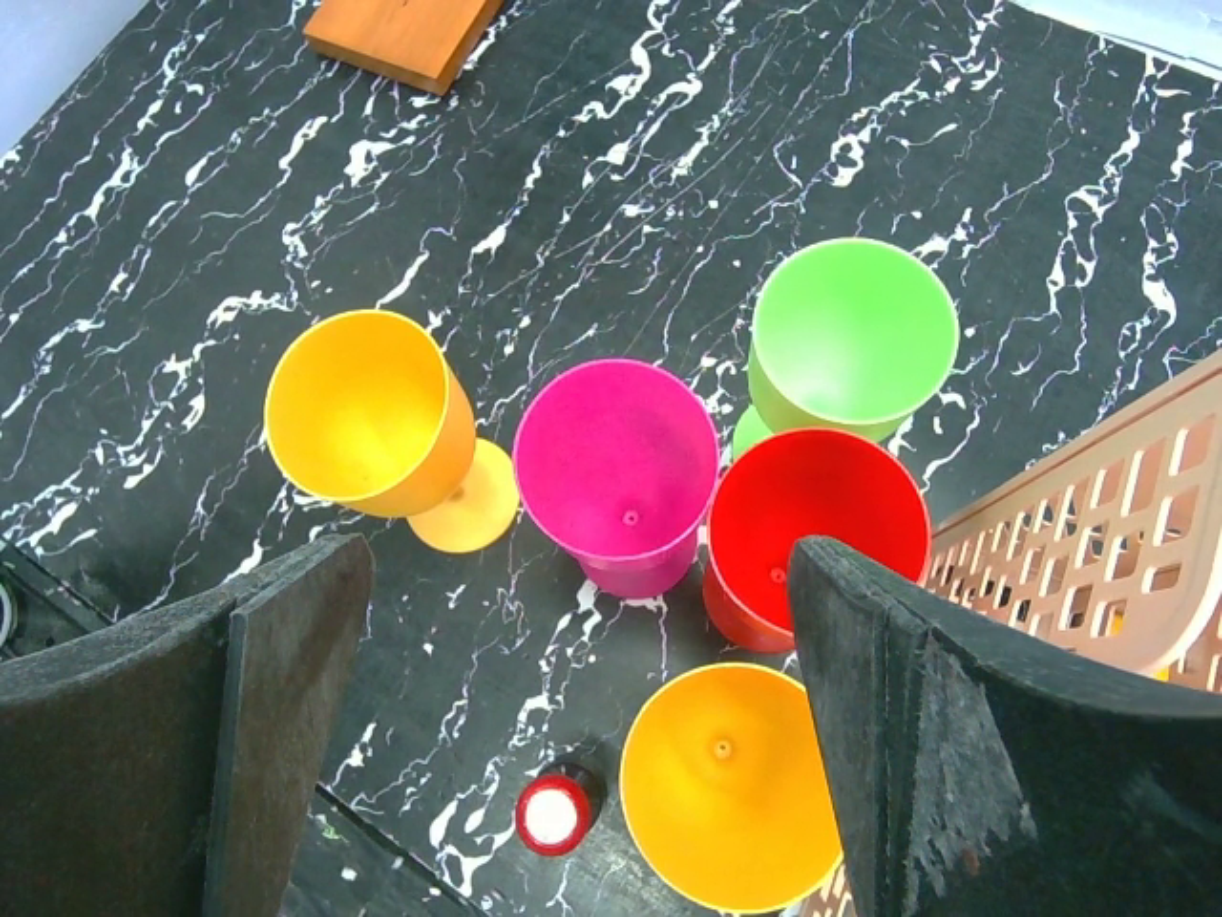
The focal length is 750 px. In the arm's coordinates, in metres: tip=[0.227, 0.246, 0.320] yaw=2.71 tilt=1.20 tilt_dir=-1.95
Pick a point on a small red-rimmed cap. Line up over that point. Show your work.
Small red-rimmed cap: at (554, 816)
Spot straight below the gripper: (652, 656)
Gap right in the image ~ -0.044 m
Gap up in the image ~ -0.077 m
Image right, in the arm's axes = (cos(yaw), sin(yaw)) = (cos(2.71), sin(2.71)) = (-0.908, 0.418)
Image up, in the arm's axes = (-sin(yaw), cos(yaw)) = (-0.418, -0.908)
Move = gap right * image right + gap up * image up = -0.044 * (-0.908, 0.418) + (-0.077) * (-0.418, -0.908) = (0.072, 0.052) m
Goal = tip + move = (0.227, 0.246) + (0.072, 0.052) = (0.299, 0.298) m
Length of the move = sqrt(0.072**2 + 0.052**2) = 0.089 m
Lined up before moving (within 0.02 m)? 0.089 >= 0.02, so no
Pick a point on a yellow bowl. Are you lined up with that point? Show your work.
Yellow bowl: at (722, 784)
Spot straight below the gripper: (652, 656)
Gap right in the image ~ 0.035 m
Gap up in the image ~ -0.064 m
Image right, in the arm's axes = (cos(yaw), sin(yaw)) = (cos(2.71), sin(2.71)) = (-0.908, 0.418)
Image up, in the arm's axes = (-sin(yaw), cos(yaw)) = (-0.418, -0.908)
Move = gap right * image right + gap up * image up = 0.035 * (-0.908, 0.418) + (-0.064) * (-0.418, -0.908) = (-0.005, 0.073) m
Goal = tip + move = (0.227, 0.246) + (-0.005, 0.073) = (0.222, 0.319) m
Length of the move = sqrt((-0.005)**2 + 0.073**2) = 0.073 m
Lined up (within 0.02 m)? 0.073 >= 0.02, so no
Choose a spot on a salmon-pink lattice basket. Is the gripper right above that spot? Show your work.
Salmon-pink lattice basket: at (1093, 554)
Spot straight below the gripper: (652, 656)
Gap right in the image ~ 0.150 m
Gap up in the image ~ 0.015 m
Image right, in the arm's axes = (cos(yaw), sin(yaw)) = (cos(2.71), sin(2.71)) = (-0.908, 0.418)
Image up, in the arm's axes = (-sin(yaw), cos(yaw)) = (-0.418, -0.908)
Move = gap right * image right + gap up * image up = 0.150 * (-0.908, 0.418) + 0.015 * (-0.418, -0.908) = (-0.142, 0.049) m
Goal = tip + move = (0.227, 0.246) + (-0.142, 0.049) = (0.085, 0.295) m
Length of the move = sqrt((-0.142)**2 + 0.049**2) = 0.150 m
Lined up (within 0.02 m)? 0.150 >= 0.02, so no
